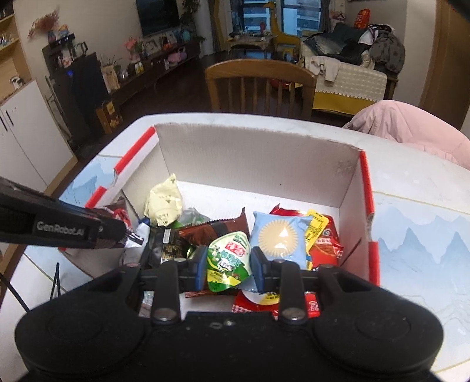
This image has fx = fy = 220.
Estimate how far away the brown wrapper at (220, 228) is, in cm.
24.9
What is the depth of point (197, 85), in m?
2.595
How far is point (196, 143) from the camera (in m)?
0.289
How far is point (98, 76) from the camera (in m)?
1.695
